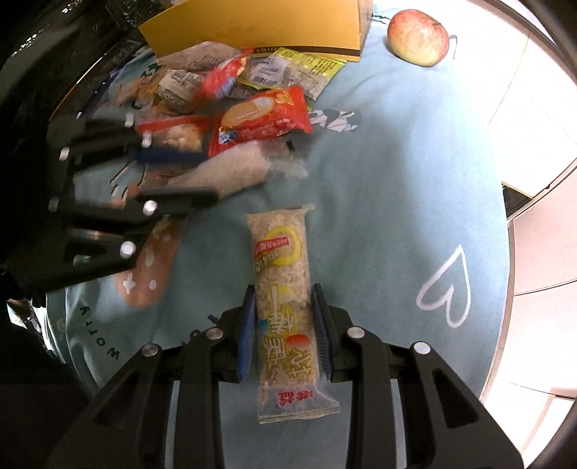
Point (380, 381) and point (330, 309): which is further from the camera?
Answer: Point (330, 309).
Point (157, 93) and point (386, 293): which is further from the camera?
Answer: Point (157, 93).
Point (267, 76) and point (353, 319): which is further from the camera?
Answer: Point (267, 76).
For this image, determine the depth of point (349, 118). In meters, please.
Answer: 0.159 metres.
